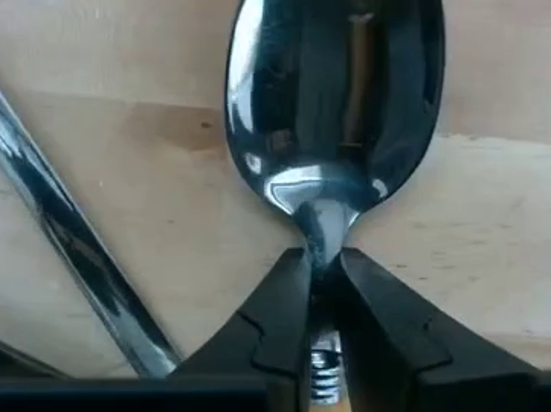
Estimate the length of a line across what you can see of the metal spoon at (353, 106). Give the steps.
Actual span ≈ 3.8 cm
Edges: (226, 106), (437, 106)
Apparent span = 437 - 226 = 211 px
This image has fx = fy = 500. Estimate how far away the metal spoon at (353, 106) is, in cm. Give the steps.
Distance from the camera = focal length × actual span / apparent span = 500 × 3.8 / 211 = 9.0 cm
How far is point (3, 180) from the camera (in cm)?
9.0
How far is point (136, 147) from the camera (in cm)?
9.1
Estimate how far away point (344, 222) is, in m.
0.09
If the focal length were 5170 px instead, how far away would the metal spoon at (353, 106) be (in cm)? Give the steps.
Distance from the camera = focal length × actual span / apparent span = 5170 × 3.8 / 211 = 93.1 cm
